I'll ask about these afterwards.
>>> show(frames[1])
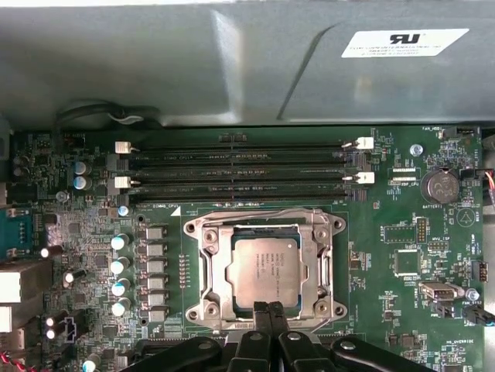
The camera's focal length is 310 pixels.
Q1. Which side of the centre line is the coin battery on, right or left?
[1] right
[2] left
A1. [1] right

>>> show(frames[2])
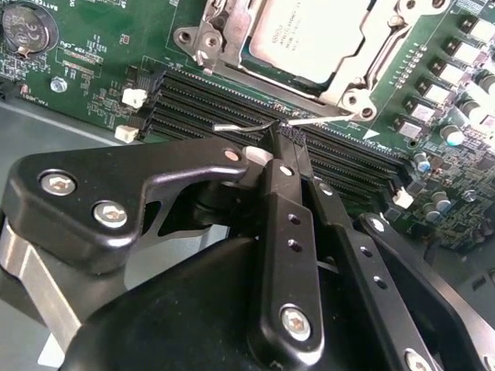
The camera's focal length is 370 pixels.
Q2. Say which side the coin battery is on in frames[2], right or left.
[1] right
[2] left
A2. [2] left

